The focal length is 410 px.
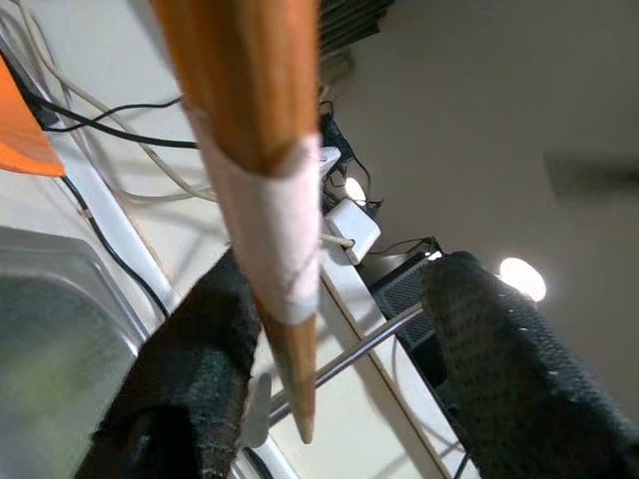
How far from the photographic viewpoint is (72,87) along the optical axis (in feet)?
1.491

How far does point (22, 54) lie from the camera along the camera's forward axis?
0.454 m

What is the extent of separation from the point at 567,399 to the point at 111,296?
1.325 feet

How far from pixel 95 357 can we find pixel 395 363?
13.61 inches

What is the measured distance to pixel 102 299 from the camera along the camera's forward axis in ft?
1.184

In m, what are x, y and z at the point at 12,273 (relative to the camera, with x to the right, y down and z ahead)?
(-0.201, 0.026, 0.259)

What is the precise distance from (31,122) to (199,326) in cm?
20.7

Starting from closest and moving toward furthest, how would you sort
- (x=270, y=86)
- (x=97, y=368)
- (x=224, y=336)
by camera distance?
(x=270, y=86) < (x=224, y=336) < (x=97, y=368)

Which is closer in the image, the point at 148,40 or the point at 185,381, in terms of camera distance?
the point at 185,381

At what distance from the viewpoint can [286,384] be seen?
0.076 meters

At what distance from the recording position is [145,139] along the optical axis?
414mm

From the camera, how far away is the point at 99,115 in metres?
0.445

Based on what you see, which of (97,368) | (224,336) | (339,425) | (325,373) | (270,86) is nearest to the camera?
(270,86)

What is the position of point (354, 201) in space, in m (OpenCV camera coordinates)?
(0.046, -0.044, 0.515)

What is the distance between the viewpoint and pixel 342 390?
0.529 m

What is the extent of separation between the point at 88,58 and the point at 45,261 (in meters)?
0.300

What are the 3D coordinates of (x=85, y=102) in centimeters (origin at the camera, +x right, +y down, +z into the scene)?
(-27.5, -15.6, 46.5)

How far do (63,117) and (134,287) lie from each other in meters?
0.208

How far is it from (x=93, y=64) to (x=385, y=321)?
0.483m

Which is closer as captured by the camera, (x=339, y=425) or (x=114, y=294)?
(x=114, y=294)

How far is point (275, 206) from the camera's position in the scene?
45 mm

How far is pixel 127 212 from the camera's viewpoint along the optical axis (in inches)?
19.21

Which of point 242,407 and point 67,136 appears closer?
point 242,407
